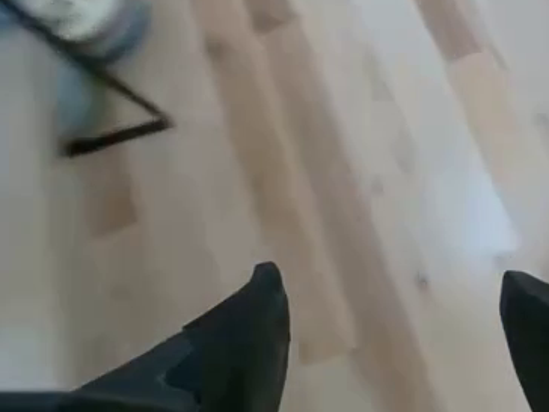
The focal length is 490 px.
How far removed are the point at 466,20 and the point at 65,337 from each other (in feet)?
1.11

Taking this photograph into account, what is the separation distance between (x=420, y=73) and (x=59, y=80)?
0.28 meters

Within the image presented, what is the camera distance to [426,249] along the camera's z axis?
333 millimetres

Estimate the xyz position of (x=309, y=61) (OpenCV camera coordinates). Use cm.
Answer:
(2.9, -11.5, 38.9)

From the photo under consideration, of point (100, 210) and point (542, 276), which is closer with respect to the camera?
point (542, 276)

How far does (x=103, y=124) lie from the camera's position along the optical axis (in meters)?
0.43

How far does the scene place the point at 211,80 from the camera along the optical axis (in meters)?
0.41

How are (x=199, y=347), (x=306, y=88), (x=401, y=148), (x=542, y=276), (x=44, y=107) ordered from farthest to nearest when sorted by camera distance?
(x=306, y=88), (x=401, y=148), (x=542, y=276), (x=44, y=107), (x=199, y=347)

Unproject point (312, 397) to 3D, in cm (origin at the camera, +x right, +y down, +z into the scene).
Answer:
(2.7, 13.2, 33.6)

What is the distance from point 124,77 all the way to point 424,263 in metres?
0.29

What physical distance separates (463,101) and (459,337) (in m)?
0.17

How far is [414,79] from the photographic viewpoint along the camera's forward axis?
361mm

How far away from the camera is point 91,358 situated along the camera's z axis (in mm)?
391

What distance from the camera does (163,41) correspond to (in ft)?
1.42

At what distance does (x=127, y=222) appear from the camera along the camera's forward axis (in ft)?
1.33

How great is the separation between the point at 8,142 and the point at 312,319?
0.21m

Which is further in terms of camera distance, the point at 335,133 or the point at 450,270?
the point at 335,133

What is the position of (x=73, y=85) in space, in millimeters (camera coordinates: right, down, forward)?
(-156, -95, 415)

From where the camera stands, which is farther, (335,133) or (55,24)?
(55,24)

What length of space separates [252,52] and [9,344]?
0.882ft

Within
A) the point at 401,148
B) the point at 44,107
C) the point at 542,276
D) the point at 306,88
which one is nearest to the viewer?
the point at 44,107

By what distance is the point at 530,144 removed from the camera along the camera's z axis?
326 millimetres

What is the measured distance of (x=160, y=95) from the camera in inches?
16.59
